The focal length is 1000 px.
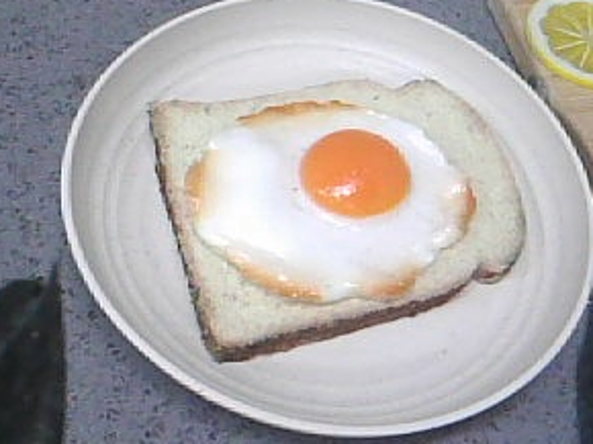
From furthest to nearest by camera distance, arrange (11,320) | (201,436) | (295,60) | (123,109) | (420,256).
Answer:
(295,60) > (123,109) > (420,256) > (201,436) > (11,320)

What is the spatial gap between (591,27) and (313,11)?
0.133 meters

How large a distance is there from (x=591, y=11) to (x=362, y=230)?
0.184 m

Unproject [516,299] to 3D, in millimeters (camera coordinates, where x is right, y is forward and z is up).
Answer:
(82, 380, -29)

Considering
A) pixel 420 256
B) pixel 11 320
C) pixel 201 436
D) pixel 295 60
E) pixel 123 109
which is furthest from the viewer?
pixel 295 60

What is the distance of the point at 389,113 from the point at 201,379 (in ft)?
0.439

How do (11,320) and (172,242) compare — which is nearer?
(11,320)

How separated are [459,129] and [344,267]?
0.086 m

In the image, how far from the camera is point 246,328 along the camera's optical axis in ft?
1.125

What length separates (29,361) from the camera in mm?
97

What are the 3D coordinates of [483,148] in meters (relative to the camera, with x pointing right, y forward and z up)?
(0.075, 0.399, 0.029)

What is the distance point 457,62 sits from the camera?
1.391 ft

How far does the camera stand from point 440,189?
0.381 meters

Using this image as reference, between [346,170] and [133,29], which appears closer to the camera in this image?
[346,170]

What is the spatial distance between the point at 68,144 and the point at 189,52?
2.96 inches

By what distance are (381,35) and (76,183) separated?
0.153 meters

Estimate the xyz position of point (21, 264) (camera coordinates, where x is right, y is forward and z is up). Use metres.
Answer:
(-0.098, 0.365, -0.015)

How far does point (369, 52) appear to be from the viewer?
1.427 feet

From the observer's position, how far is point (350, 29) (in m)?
0.434

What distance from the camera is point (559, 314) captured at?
0.365 m

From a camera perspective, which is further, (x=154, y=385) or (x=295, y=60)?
(x=295, y=60)

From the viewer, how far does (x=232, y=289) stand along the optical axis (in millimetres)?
350

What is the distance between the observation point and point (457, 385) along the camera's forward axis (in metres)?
0.351
